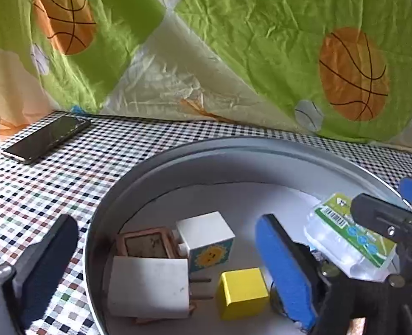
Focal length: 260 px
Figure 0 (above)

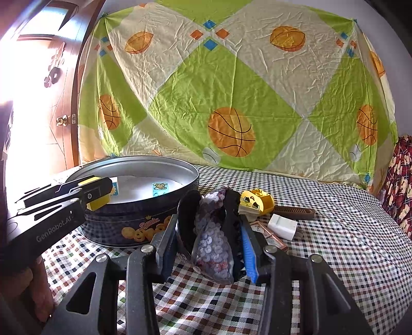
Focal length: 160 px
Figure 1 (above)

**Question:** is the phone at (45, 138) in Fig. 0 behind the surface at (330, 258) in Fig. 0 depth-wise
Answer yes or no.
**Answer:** Yes.

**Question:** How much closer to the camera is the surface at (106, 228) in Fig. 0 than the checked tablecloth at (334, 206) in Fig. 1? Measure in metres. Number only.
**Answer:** 0.135

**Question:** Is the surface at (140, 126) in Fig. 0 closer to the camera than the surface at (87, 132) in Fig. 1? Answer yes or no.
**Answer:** Yes.

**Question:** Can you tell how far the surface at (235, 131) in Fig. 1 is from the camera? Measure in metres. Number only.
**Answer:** 0.483

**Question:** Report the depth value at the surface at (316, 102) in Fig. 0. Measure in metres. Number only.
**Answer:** 0.414

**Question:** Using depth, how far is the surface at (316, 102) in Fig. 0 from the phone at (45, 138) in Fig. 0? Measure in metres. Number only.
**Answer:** 0.463

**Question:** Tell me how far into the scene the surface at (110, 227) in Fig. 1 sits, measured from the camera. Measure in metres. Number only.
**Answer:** 0.165

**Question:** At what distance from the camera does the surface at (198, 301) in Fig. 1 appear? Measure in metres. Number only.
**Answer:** 0.122

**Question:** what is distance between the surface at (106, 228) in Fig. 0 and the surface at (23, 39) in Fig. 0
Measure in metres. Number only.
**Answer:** 0.457

